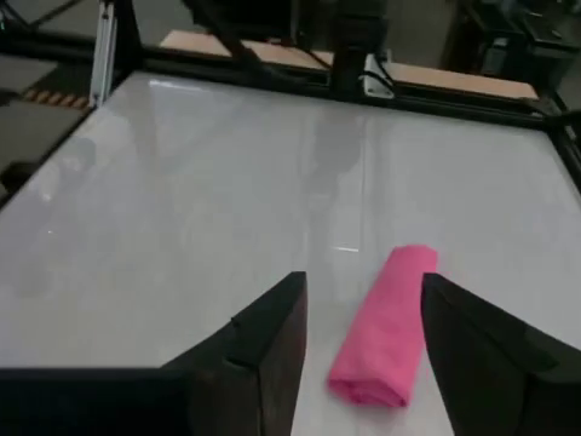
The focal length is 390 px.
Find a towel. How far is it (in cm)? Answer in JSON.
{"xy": [373, 371], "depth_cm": 31.1}
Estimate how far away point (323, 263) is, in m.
0.431
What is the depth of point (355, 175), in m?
0.538
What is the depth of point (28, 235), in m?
0.395
